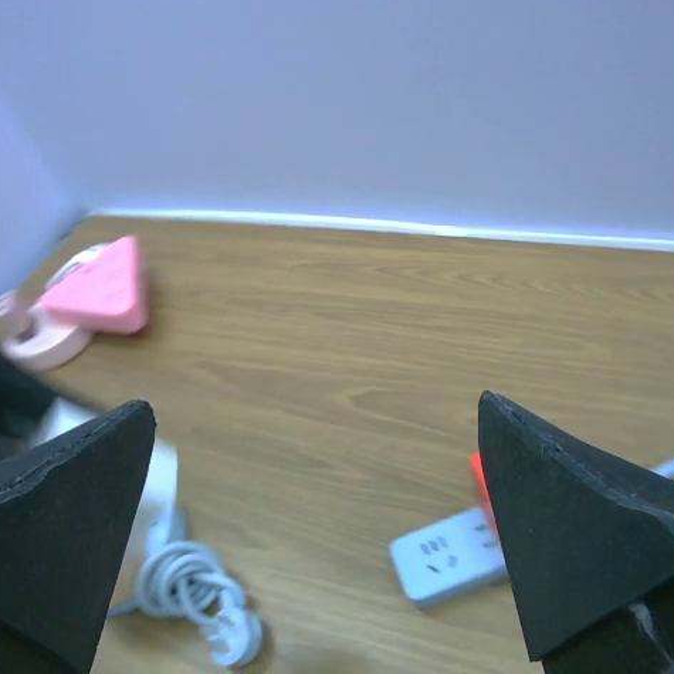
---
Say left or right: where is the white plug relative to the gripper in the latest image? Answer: right
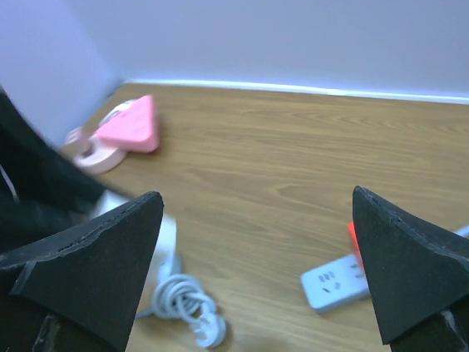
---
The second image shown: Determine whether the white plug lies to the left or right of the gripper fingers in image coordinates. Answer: right
